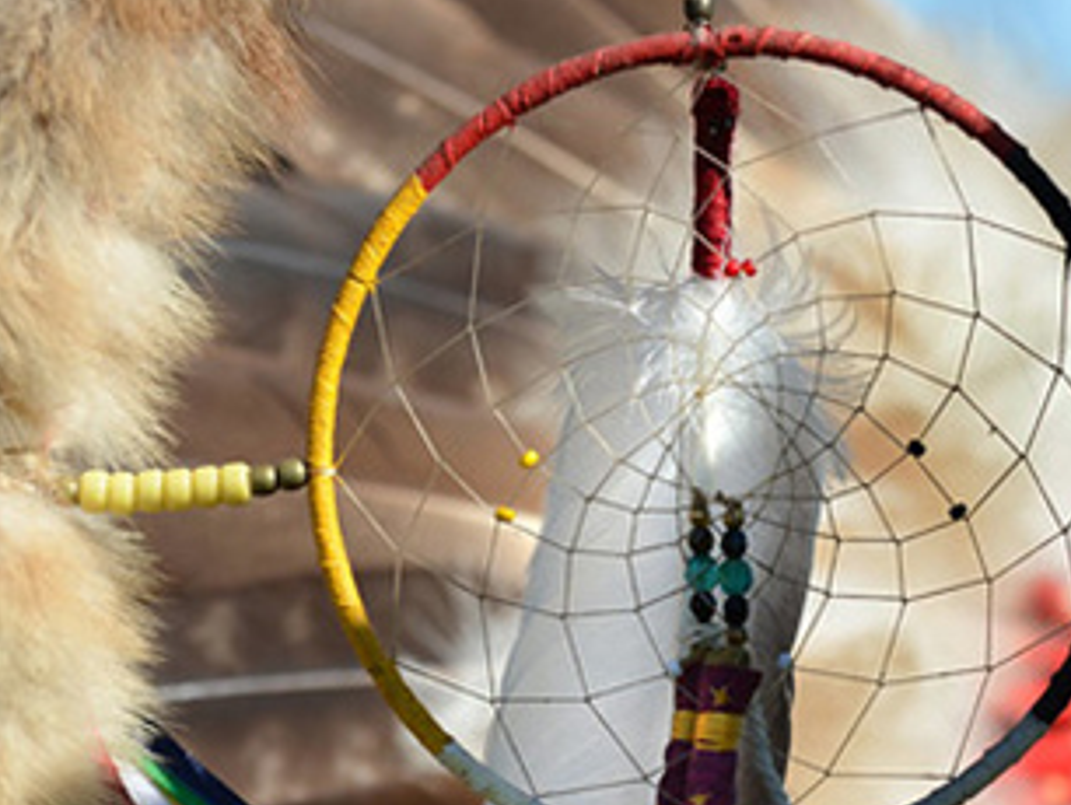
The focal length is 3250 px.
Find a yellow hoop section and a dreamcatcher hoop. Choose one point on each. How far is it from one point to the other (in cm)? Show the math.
Yellow hoop section: pixel (327, 470), depth ≈ 57.7 cm
Dreamcatcher hoop: pixel (715, 57), depth ≈ 59.3 cm
Gap in the image plane ≈ 10.2 cm
Depth gap = 59.3 − 57.7 = 1.6 cm
Straight-line distance = √(gap in the image plane² + depth gap²) = √(10.2² + 1.6²) = 10.3 cm
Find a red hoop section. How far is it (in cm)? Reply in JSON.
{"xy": [715, 57], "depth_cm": 59.3}
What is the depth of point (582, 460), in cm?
69.5
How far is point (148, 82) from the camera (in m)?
0.576
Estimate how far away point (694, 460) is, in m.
0.636
